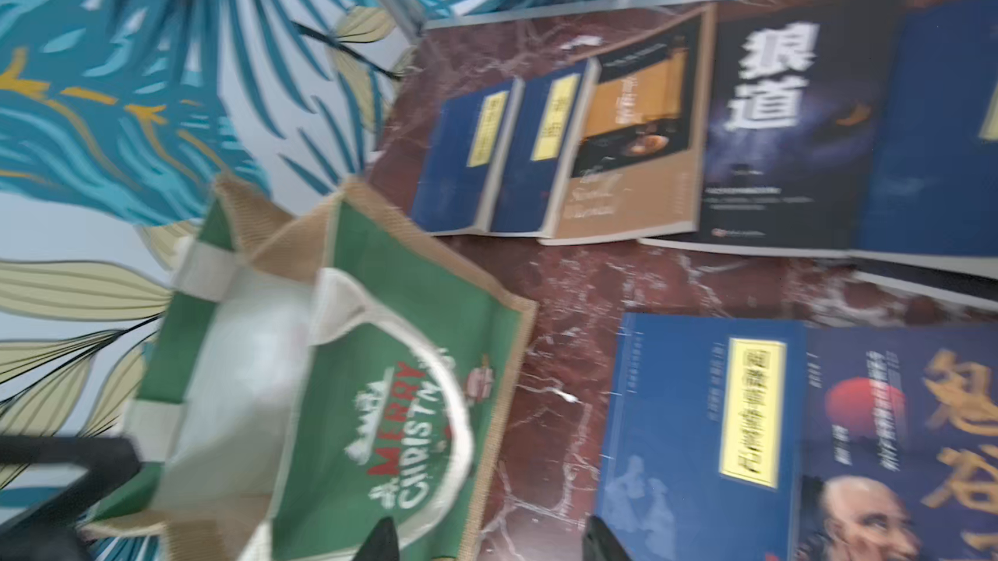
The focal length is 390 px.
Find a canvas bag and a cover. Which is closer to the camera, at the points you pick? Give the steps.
Canvas bag: pixel (318, 409), depth ≈ 21.3 cm
Cover: pixel (695, 496), depth ≈ 28.8 cm
Depths: 21.3 < 28.8
Closer to the camera: canvas bag
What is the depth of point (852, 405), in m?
0.260
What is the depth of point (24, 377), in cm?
42.5
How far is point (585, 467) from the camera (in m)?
0.345
